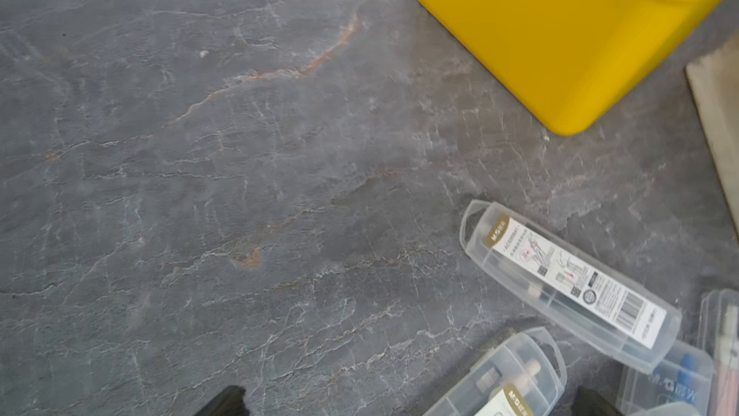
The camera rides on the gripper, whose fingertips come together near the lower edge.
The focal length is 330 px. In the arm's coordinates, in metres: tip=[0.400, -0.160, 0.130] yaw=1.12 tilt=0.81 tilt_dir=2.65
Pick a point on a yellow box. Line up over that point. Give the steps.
Yellow box: at (569, 9)
Going straight down, the gripper lands at: (403, 369)
Error right in the image: about 0.090 m
Error up in the image: about 0.178 m
Image right, in the arm's axes = (cos(yaw), sin(yaw)) = (cos(1.12), sin(1.12)) = (0.436, 0.900)
Image up, in the arm's axes = (-sin(yaw), cos(yaw)) = (-0.900, 0.436)
Move = error right * image right + error up * image up = 0.090 * (0.436, 0.900) + 0.178 * (-0.900, 0.436) = (-0.121, 0.159) m
Target = tip + move = (0.400, -0.160) + (-0.121, 0.159) = (0.279, -0.001) m
Length of the move = sqrt((-0.121)^2 + 0.159^2) = 0.200 m
Already lined up (within 0.02 m)? 0.200 >= 0.02, so no
